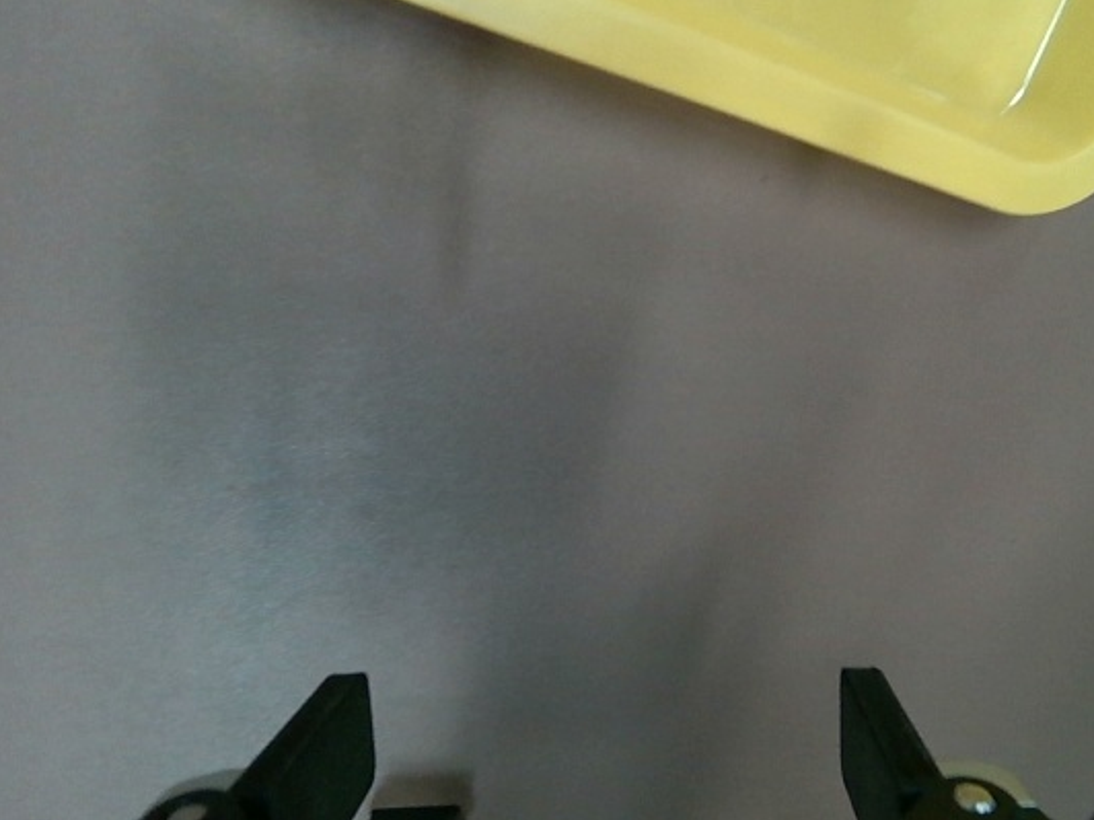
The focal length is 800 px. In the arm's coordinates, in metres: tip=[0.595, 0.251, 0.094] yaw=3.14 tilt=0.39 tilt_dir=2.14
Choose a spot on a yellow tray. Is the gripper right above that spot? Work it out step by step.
Yellow tray: at (819, 3)
Going straight down, the gripper lands at: (551, 457)
Error right in the image ≈ 0.080 m
Error up in the image ≈ 0.128 m
Image right, in the arm's axes = (cos(yaw), sin(yaw)) = (cos(3.14), sin(3.14)) = (-1.000, 0.002)
Image up, in the arm's axes = (-sin(yaw), cos(yaw)) = (-0.002, -1.000)
Move = error right * image right + error up * image up = 0.080 * (-1.000, 0.002) + 0.128 * (-0.002, -1.000) = (-0.080, -0.128) m
Goal = tip + move = (0.595, 0.251) + (-0.080, -0.128) = (0.515, 0.123) m
Length of the move = sqrt((-0.080)^2 + (-0.128)^2) = 0.151 m
Lined up (within 0.02 m)? 0.151 >= 0.02, so no
